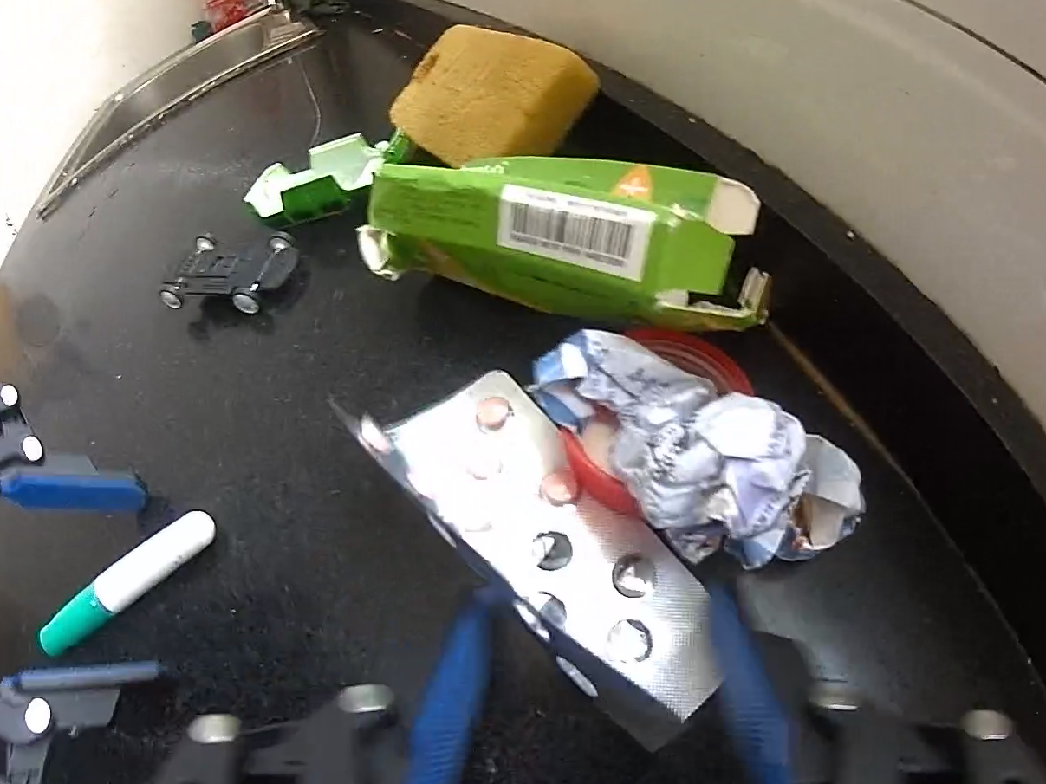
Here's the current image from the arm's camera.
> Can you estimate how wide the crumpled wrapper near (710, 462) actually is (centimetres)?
~3.0 cm
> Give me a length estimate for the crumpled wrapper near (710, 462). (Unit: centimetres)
~8.1 cm
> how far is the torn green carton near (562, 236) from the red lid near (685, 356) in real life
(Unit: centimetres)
~4.4 cm
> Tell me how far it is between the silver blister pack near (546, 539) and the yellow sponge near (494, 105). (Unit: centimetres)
~16.5 cm
